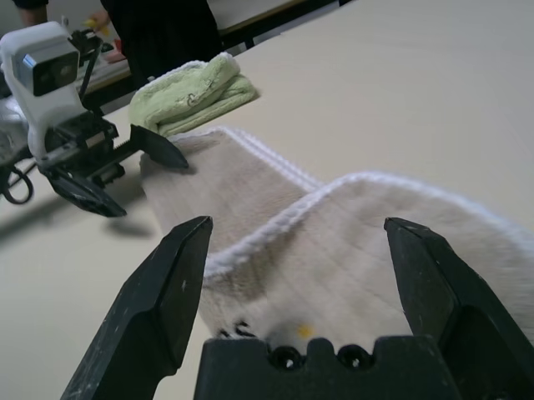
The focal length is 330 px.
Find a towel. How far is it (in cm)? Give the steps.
Position in the image: (198, 91)
Opposite edges: (132, 123), (239, 72)
Apparent size = sqrt((239 - 132)**2 + (123 - 72)**2) = 119 px
Actual size ~ 16.9 cm
Distance from the camera = focal length * actual size / apparent size = 330 * 16.9 / 119 = 46.9 cm
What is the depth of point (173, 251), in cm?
9.5
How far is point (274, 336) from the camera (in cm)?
16.6
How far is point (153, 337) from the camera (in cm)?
7.9
